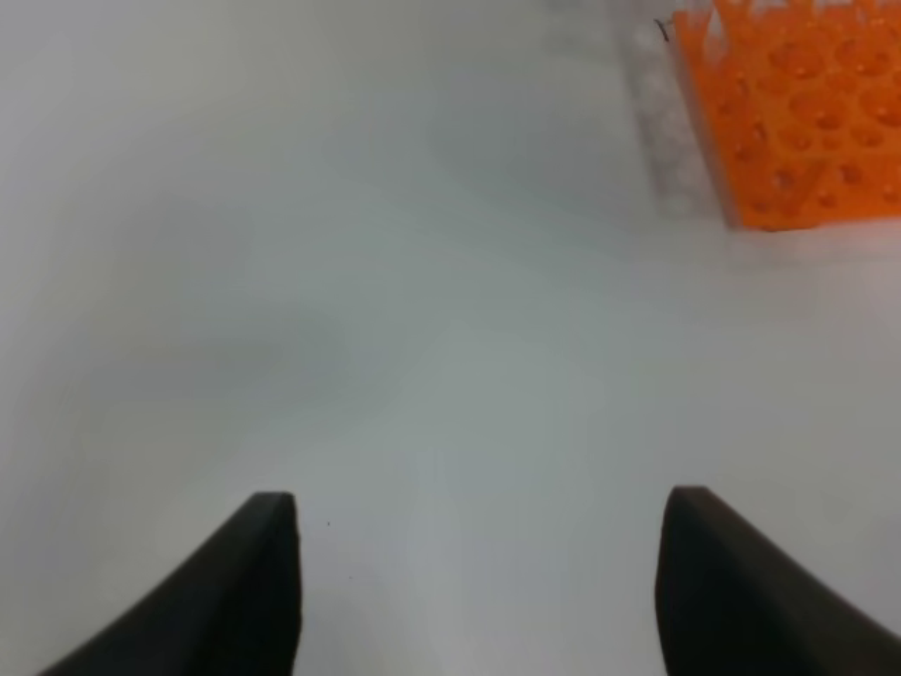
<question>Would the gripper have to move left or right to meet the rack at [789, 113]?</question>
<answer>The answer is right.</answer>
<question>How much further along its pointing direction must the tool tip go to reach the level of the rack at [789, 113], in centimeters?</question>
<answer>About 34.3 cm, forward only.</answer>
